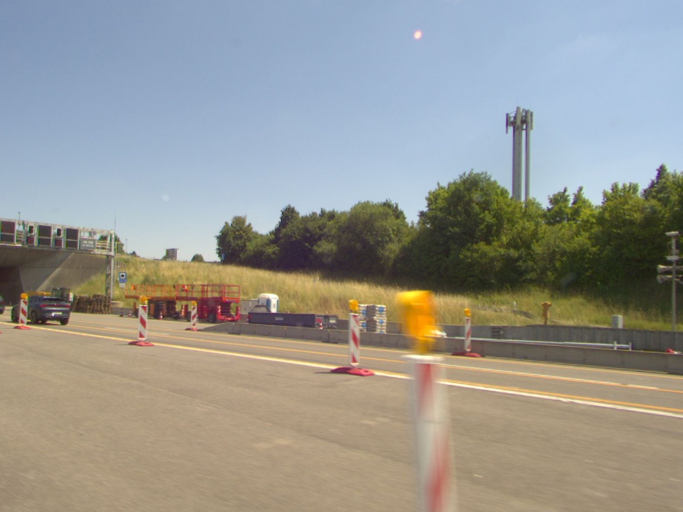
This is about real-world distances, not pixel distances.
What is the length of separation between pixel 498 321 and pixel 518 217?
75.6ft

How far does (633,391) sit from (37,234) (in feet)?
185

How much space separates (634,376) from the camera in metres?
14.5

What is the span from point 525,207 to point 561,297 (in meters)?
16.1

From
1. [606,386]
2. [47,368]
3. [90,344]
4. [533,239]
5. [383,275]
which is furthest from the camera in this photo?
[383,275]

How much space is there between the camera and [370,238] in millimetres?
63783

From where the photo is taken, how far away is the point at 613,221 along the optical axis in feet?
147

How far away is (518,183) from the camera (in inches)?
2767

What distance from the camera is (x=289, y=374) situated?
35.2 ft

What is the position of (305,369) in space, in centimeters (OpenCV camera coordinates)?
(-83, 250, 1179)

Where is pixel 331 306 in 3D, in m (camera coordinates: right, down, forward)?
(-0.91, 3.81, 41.27)

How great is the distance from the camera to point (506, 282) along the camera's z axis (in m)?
47.7

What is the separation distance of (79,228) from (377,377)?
177 ft

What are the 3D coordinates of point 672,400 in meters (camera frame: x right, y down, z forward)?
(5.93, 2.54, 10.07)

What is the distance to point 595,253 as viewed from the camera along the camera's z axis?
43581mm

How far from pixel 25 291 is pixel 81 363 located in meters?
70.2

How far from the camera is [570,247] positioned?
46.3 m

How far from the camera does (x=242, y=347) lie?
56.3 feet

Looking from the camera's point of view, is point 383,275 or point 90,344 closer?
point 90,344

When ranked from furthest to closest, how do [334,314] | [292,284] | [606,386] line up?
[292,284] → [334,314] → [606,386]

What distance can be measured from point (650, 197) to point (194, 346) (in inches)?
1588

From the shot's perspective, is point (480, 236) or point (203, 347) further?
point (480, 236)
